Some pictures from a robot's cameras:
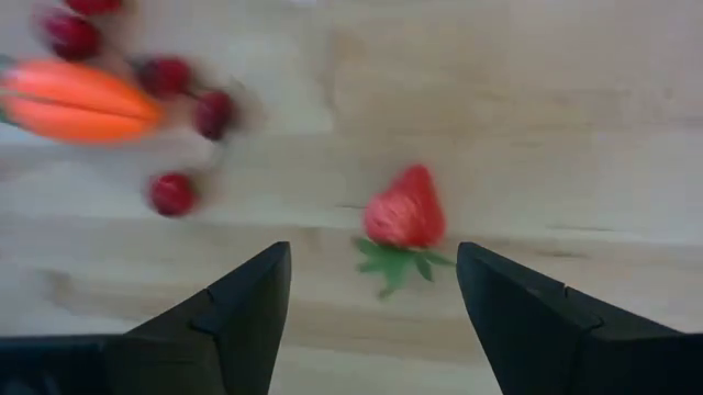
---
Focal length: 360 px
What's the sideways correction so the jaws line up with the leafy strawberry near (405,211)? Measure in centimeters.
Right: 1.1 cm.
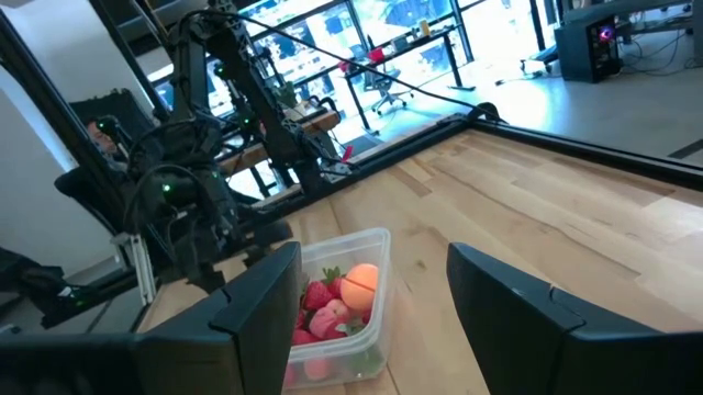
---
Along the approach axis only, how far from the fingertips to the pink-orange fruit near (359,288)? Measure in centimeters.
22.9 cm.
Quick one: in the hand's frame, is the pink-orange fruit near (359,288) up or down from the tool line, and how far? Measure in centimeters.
Down: 17.0 cm.
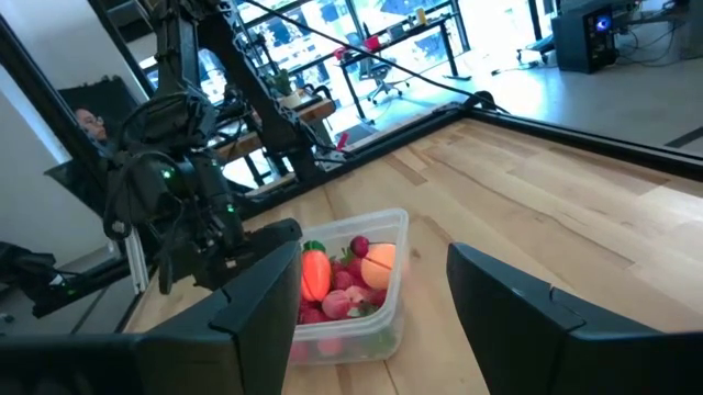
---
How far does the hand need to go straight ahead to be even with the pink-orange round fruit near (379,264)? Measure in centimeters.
23.0 cm.
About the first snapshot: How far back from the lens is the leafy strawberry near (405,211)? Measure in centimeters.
13.8 cm.
